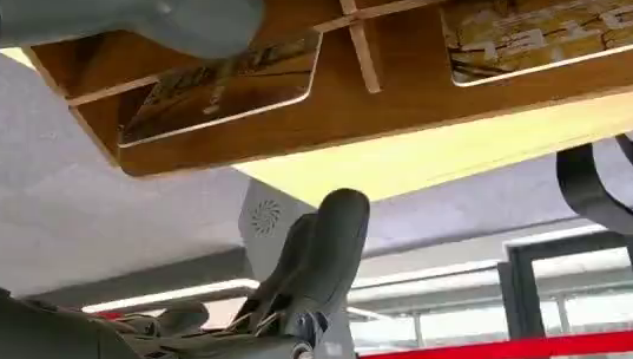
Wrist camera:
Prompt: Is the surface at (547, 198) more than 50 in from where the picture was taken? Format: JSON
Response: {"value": true}

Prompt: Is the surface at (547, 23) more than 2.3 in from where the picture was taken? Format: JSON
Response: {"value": true}

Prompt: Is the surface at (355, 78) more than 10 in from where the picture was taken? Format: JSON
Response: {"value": false}

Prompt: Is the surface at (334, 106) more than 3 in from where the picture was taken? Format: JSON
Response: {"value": true}

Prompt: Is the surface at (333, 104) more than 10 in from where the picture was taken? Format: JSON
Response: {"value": false}

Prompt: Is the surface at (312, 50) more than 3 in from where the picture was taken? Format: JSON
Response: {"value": true}

